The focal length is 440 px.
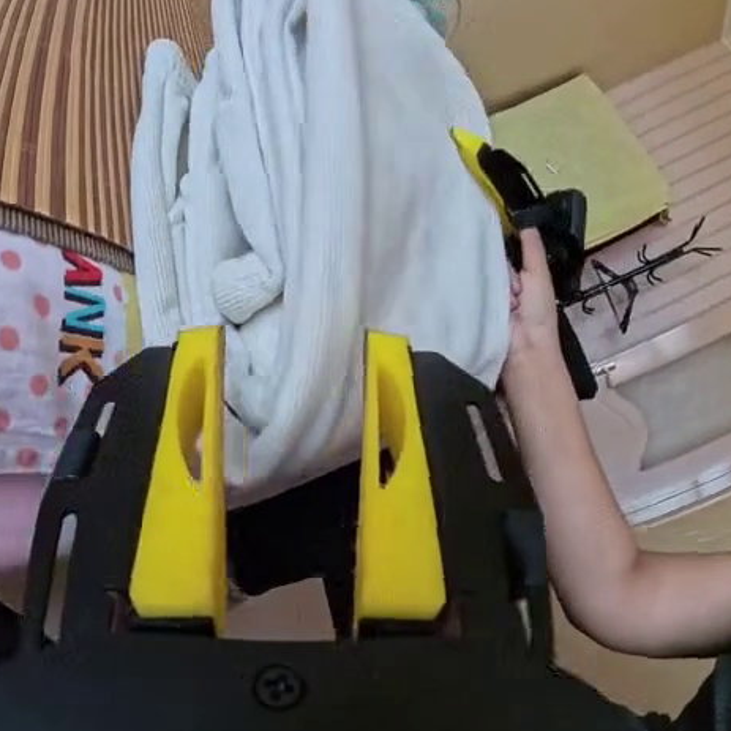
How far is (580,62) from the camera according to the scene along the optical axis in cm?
231.0

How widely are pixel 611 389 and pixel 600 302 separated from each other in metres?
0.531

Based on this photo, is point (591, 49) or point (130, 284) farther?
point (591, 49)

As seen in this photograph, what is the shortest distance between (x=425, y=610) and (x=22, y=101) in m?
0.306

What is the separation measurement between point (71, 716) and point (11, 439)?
17.9cm

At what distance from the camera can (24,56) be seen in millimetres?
184

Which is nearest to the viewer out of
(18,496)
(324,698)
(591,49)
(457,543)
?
(324,698)

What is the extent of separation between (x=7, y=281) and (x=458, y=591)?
21.3 cm

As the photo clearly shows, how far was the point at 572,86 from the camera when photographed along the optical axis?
2377mm

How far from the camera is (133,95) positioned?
285 millimetres

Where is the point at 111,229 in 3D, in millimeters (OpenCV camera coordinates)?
(-148, -80, 226)

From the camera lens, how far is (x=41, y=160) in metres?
0.188

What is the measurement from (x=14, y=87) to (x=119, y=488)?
0.871 ft

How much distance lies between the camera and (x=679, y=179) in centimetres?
243.1

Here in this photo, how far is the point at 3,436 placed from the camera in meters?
0.159

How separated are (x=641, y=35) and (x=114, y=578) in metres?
3.545

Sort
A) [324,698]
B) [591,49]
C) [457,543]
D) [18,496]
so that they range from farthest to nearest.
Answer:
[591,49] > [18,496] > [457,543] > [324,698]

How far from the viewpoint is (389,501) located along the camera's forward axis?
0.080 meters

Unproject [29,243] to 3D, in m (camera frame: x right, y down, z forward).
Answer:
(-0.163, -0.059, 0.172)

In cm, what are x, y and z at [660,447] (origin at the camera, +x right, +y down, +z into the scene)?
(184.6, 51.8, 245.6)

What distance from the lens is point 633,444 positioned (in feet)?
8.262

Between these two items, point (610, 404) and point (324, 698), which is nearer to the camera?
point (324, 698)

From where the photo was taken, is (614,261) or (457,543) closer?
(457,543)
